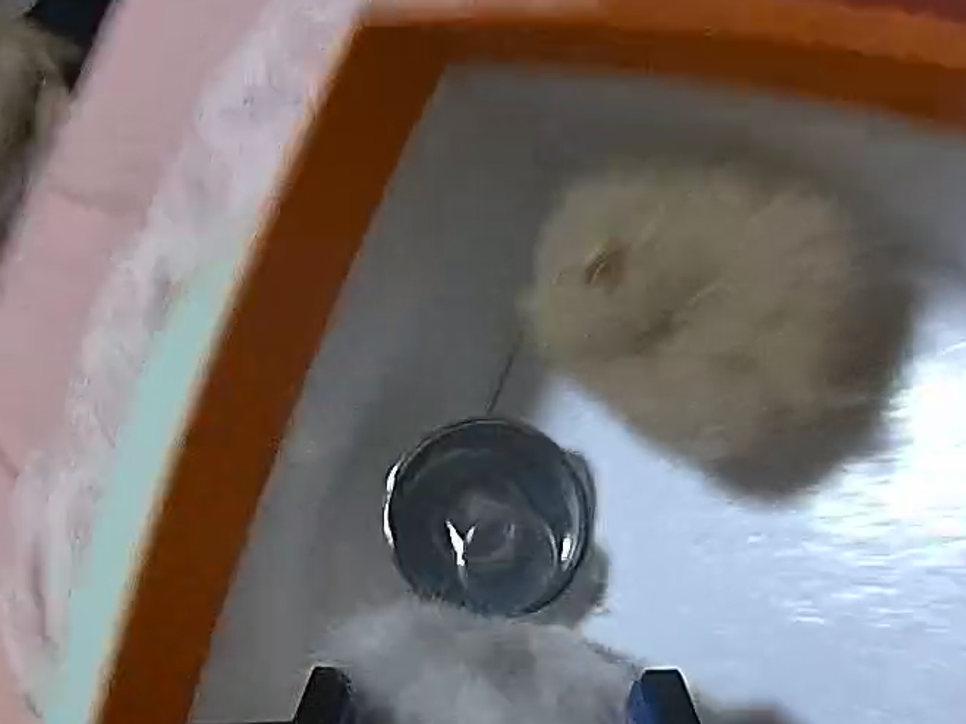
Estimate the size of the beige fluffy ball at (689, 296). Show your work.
Real span ≈ 4.0 cm
Endpoints: (685, 457), (693, 167)
Apparent span = √((693 - 685)² + (457 - 167)²) = 290 px
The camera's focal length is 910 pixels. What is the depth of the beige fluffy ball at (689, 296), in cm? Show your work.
Depth = focal length · real span / apparent span = 910 · 4.0 / 290 = 12.6 cm
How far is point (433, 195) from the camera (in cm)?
14.3
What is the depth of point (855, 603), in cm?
12.4
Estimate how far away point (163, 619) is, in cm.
13.7
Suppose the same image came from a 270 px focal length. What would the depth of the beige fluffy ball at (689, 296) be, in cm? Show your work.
Depth = focal length · real span / apparent span = 270 · 4.0 / 290 = 3.7 cm
